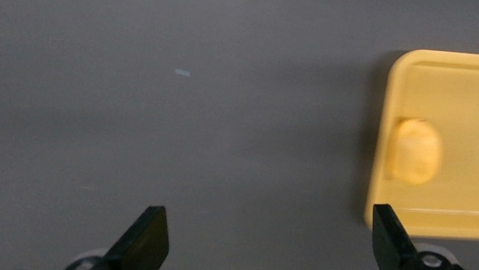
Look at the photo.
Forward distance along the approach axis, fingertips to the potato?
Roughly 278 mm

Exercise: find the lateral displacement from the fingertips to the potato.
Right by 166 mm

